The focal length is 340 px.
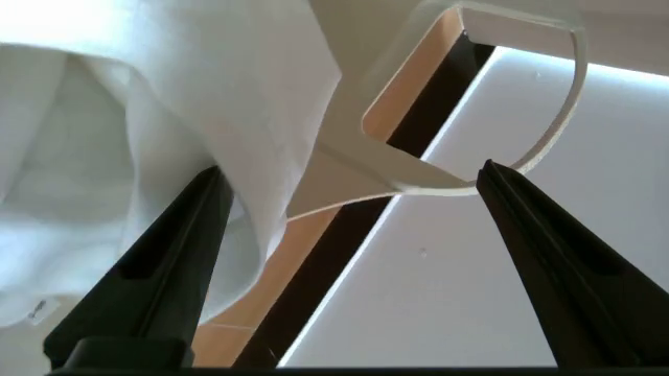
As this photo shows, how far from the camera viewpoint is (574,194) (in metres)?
0.532

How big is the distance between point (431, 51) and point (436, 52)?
0.021m

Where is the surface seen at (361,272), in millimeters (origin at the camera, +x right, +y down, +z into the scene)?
(54, 165, 676)

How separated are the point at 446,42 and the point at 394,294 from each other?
519 mm

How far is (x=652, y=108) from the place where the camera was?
0.519m

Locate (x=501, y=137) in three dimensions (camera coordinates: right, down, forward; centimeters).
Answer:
(31.0, -9.6, 62.7)

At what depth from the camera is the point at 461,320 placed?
1.807ft

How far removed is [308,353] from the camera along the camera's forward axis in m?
0.671

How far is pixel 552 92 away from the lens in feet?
1.994

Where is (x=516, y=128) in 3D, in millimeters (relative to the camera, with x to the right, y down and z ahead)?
(335, -110, 617)

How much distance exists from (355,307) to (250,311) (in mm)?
220

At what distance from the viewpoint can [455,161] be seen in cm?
65.6

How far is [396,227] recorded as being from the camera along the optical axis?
0.669 m

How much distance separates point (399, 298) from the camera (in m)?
0.616

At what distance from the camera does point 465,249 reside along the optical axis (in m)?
0.587

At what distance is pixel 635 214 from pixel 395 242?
0.366 m

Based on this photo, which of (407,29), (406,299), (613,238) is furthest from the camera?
(406,299)

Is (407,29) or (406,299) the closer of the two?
(407,29)

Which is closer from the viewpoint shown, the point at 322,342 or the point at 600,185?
the point at 600,185

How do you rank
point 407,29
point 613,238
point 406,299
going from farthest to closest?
point 406,299
point 613,238
point 407,29

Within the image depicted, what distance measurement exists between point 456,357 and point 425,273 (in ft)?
0.463

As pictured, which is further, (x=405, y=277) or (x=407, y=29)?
(x=405, y=277)

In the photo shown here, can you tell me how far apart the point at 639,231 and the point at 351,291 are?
1.526 feet
